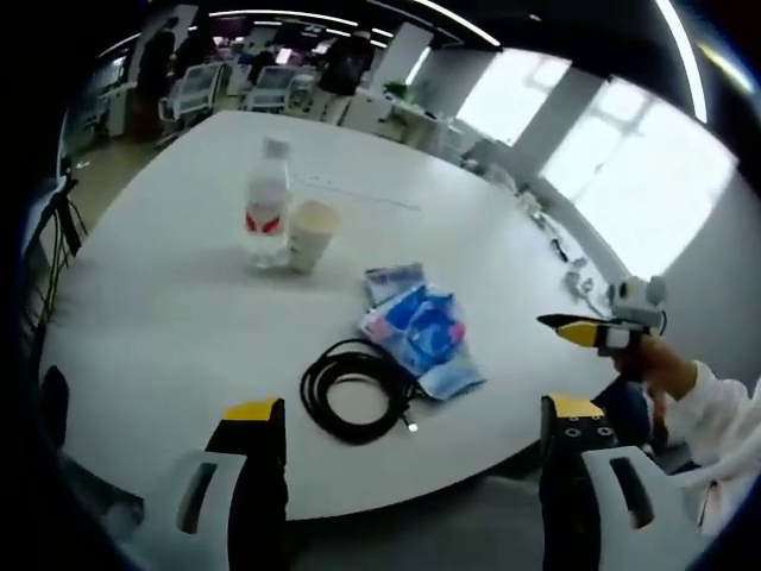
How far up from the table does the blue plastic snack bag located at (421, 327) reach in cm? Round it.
~5 centimetres
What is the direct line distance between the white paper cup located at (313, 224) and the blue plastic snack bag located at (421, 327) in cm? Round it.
~19 centimetres
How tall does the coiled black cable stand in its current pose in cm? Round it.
~2 centimetres
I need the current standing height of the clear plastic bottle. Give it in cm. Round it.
~17 centimetres
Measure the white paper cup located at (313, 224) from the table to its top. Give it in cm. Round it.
~8 centimetres
